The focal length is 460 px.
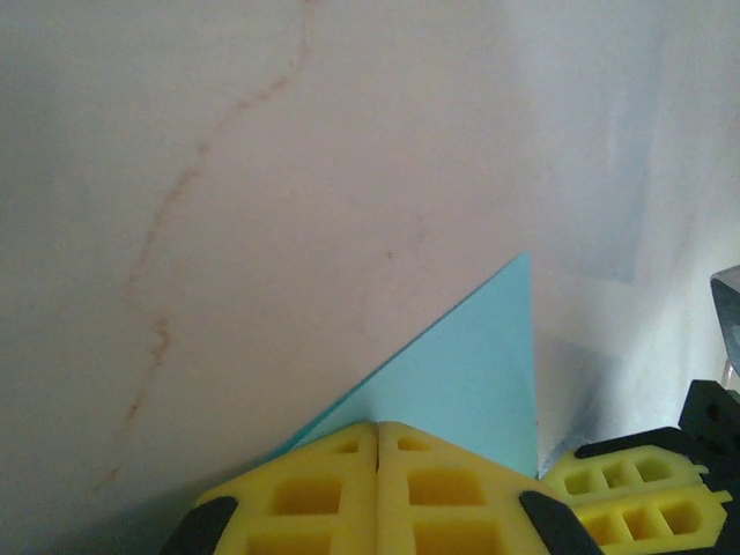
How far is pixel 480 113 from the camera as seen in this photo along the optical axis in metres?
0.098

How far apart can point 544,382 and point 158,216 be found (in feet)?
0.452

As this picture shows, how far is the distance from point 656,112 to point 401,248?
151 millimetres

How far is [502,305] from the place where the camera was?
0.402 feet

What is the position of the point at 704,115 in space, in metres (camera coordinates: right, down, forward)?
(0.171, -0.083, 0.230)

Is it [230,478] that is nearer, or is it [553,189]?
[230,478]

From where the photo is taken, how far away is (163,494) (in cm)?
6.5

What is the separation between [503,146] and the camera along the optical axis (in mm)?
107

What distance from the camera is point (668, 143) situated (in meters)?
0.198

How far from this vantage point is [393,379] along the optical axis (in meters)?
0.096

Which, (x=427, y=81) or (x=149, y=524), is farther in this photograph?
(x=427, y=81)

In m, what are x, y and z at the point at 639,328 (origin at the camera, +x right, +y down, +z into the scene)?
(0.137, 0.027, 0.230)

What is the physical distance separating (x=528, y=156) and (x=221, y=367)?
3.57 inches

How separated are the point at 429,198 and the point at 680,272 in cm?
24.7

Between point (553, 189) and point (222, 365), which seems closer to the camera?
point (222, 365)

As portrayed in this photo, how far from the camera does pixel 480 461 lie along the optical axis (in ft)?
0.237

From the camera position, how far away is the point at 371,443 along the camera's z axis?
8.0 centimetres

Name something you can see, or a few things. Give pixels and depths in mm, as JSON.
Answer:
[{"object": "paper", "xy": [463, 370], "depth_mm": 116}]
